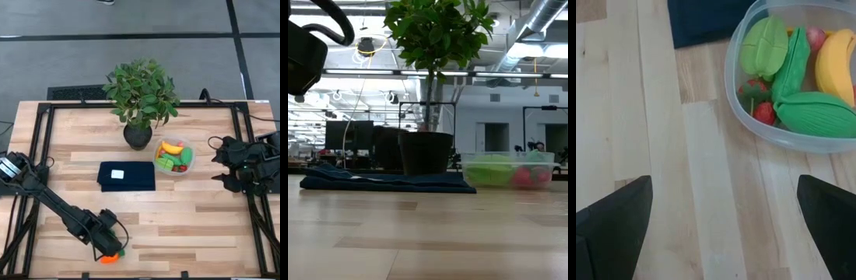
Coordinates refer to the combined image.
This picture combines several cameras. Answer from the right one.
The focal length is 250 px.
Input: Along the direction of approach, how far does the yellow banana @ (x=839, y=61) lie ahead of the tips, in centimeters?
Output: Around 19 cm to go.
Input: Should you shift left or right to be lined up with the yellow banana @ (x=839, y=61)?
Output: Right, that's it.
